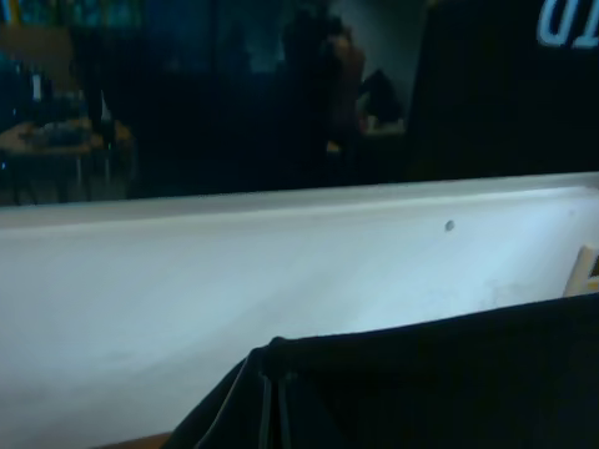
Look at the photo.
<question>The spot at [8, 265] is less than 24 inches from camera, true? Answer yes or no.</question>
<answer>Yes</answer>
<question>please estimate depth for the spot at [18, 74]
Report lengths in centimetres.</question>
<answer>42.4 centimetres</answer>
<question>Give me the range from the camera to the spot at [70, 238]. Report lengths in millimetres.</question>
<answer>469 millimetres</answer>
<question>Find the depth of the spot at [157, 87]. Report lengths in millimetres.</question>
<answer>478 millimetres</answer>
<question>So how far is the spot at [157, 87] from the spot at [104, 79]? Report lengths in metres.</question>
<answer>0.060 metres</answer>
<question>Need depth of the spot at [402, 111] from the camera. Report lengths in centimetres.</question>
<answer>61.7 centimetres</answer>
